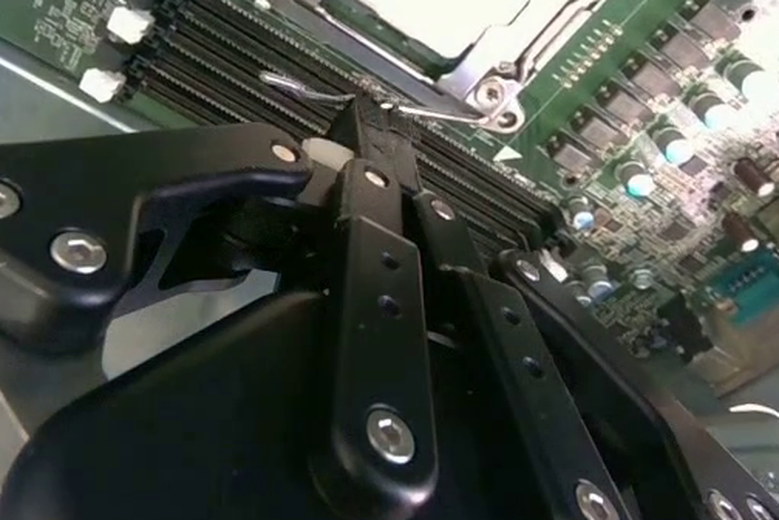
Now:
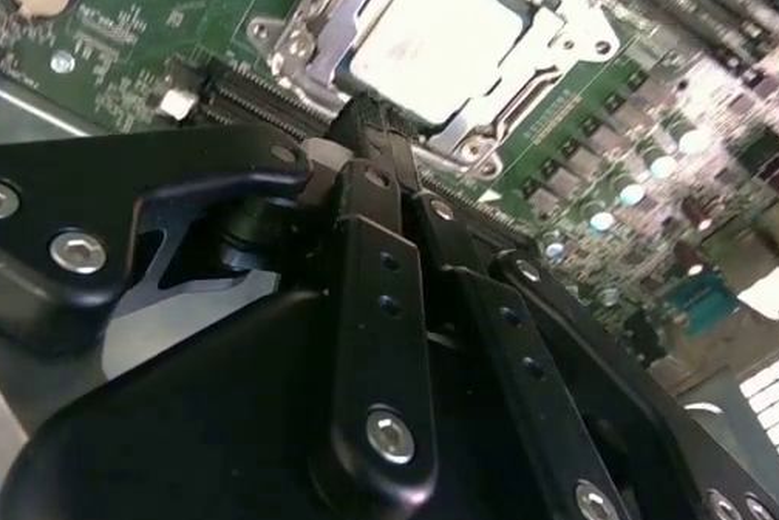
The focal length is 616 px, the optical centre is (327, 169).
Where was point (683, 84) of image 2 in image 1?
[750, 13]
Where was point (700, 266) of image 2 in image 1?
[755, 242]
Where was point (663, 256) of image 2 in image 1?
[709, 230]
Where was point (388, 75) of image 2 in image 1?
out of view
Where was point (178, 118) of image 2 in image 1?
[131, 43]
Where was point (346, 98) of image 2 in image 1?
[338, 25]
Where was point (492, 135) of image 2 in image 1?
[514, 75]
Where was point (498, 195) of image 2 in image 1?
[518, 153]
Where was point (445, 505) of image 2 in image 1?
on the gripper
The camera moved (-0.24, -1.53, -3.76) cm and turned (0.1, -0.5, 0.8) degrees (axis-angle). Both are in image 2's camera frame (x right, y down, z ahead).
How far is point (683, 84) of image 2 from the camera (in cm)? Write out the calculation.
Same point in image 1: (750, 13)
Lens distortion: small
With the camera's turn undone = (750, 13) rotated by (-0.1, 0.5, -0.8) degrees = (756, 7)
Disparity in y = 7 - 84 = -77 px
Pixels from centre = 7 - 169 = -162 px
Depth = (focal length × move down - pixels from centre × move ahead) / disparity = (616 × (-1.53) - (-162) × (-3.76)) / (-77) = (-942.48 - 609.12) / (-77) = -1551.6 / (-77) = 20.2 cm
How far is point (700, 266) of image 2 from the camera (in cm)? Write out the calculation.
Same point in image 1: (755, 242)
Lens distortion: small
With the camera's turn undone = (755, 242) rotated by (-0.1, 0.5, -0.8) degrees = (764, 237)
Disparity in x = 764 - 700 = 64 px
Pixels from centre = 764 - 327 = 437 px
Depth = (focal length × move right - pixels from centre × move ahead) / disparity = (616 × (-0.24) - 437 × (-3.76)) / 64 = (-147.84 - (-1643.12)) / 64 = 1495.28 / 64 = 23.4 cm
